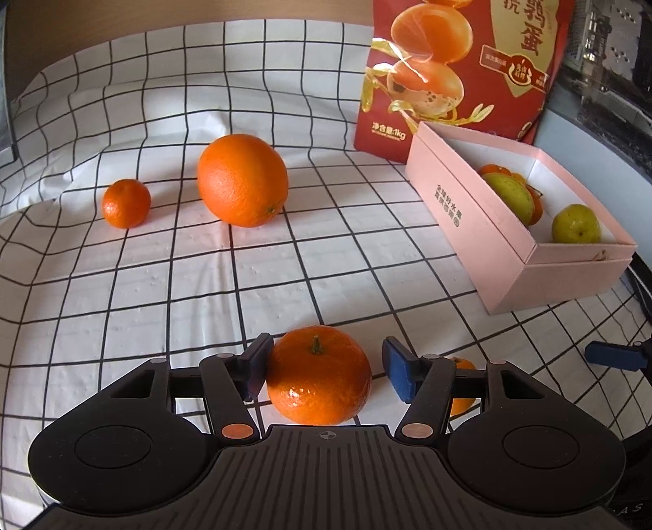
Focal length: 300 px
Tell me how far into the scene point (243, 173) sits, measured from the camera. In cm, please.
19.9 cm.
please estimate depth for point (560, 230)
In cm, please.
24.2 cm.
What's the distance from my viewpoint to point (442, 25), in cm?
22.5 cm.
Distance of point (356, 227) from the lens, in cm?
25.2 cm.
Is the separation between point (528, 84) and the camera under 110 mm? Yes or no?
No.
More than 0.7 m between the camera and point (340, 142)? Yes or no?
No.
